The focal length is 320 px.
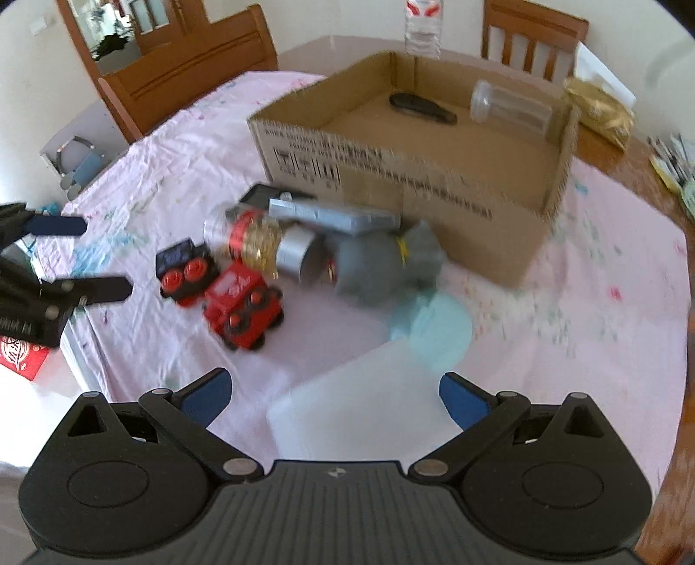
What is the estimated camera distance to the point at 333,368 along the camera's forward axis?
0.671ft

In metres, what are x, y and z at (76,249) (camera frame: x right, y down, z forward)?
(-0.327, -0.062, 0.306)

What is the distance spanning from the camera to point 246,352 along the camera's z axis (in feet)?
0.71

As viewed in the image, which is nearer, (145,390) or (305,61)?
(145,390)

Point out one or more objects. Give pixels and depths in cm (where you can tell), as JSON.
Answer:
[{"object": "white translucent box", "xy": [361, 404]}, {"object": "cardboard box", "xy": [390, 174], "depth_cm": 20.0}]

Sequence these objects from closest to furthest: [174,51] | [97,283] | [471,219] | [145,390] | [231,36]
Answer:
1. [97,283]
2. [471,219]
3. [145,390]
4. [174,51]
5. [231,36]

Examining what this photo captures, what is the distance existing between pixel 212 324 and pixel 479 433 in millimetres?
182

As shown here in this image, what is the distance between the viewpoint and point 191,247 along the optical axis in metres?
0.24

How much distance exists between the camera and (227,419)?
0.20 m

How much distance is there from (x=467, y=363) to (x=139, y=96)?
0.67 metres

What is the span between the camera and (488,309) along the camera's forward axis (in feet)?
0.69

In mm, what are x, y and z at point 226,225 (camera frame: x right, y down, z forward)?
(-80, -53, 223)

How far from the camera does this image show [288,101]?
263 millimetres

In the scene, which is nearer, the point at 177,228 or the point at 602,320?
the point at 602,320

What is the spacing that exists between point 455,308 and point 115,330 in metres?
0.28

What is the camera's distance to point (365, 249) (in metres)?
0.20

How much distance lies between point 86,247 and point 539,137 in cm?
54.6

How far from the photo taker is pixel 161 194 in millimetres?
324
